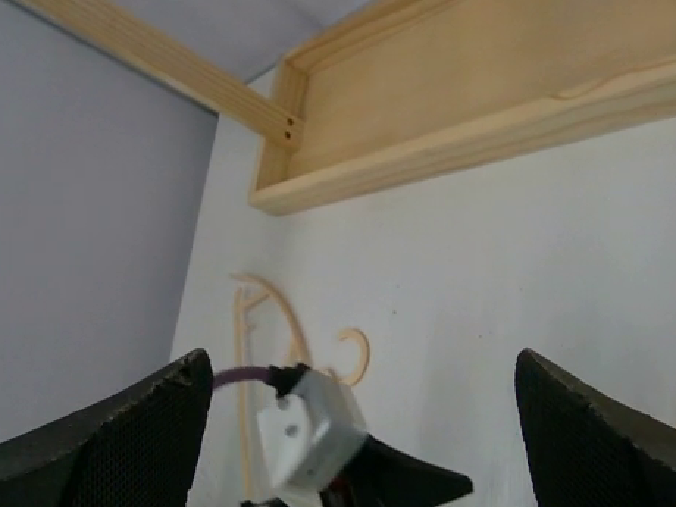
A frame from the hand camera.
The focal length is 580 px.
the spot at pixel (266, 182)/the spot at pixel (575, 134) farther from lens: spot at pixel (266, 182)
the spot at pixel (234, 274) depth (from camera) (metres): 0.847
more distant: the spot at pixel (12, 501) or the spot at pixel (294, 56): spot at pixel (294, 56)
